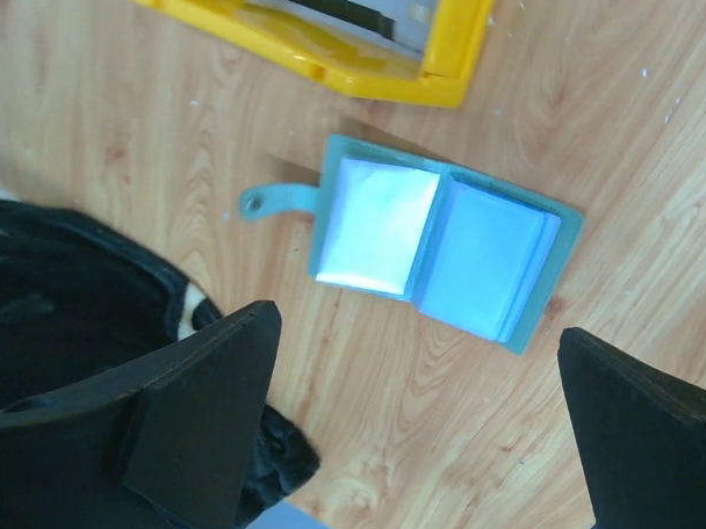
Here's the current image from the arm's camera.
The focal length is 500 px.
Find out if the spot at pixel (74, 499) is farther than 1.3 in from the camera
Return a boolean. true
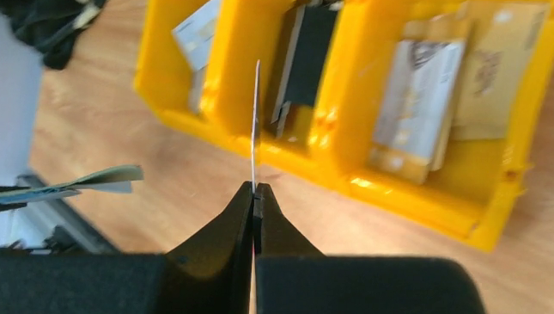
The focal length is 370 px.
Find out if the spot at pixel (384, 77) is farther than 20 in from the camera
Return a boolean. false
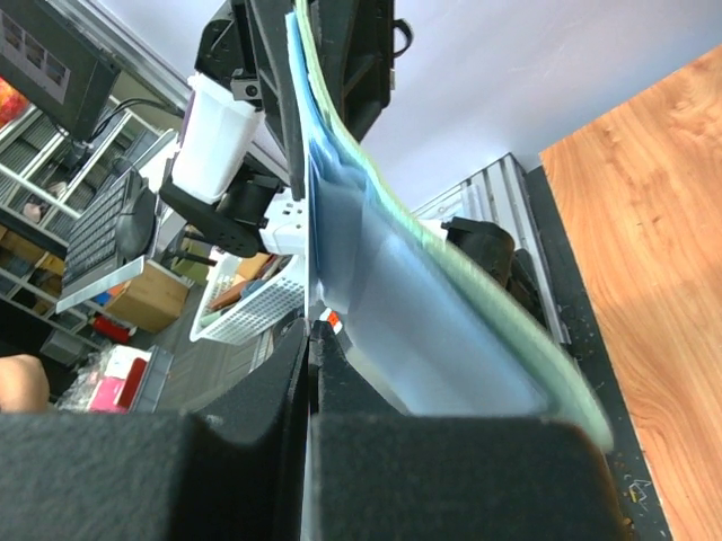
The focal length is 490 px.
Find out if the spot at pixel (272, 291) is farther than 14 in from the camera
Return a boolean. true
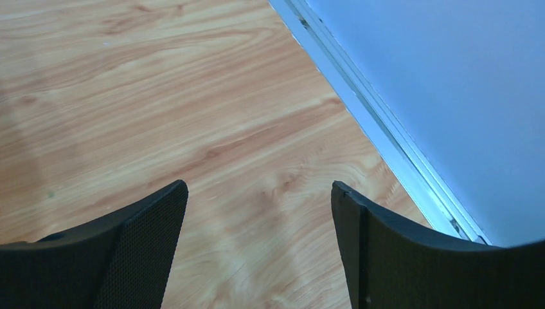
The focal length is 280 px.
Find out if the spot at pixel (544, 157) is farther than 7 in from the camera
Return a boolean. true
